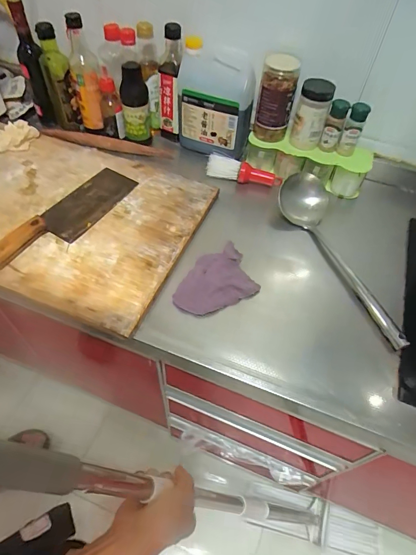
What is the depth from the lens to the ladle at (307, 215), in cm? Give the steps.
Edge pixels: (298, 172), (395, 351)
Actual span across the line of sight: about 39.4 cm
Span in the image = sqrt((395 - 298)^2 + (351 - 172)^2) = 204 px
Focal length: about 360 px
Distance from the camera = focal length * actual span / span in the image = 360 * 39.4 / 204 = 69.5 cm
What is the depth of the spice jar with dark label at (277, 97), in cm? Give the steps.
Edge pixels: (284, 53), (267, 142)
Actual span across the line of sight: about 19.7 cm
Span in the image = sqrt((284 - 267)^2 + (142 - 53)^2) = 91 px
Distance from the camera = focal length * actual span / span in the image = 360 * 19.7 / 91 = 77.9 cm
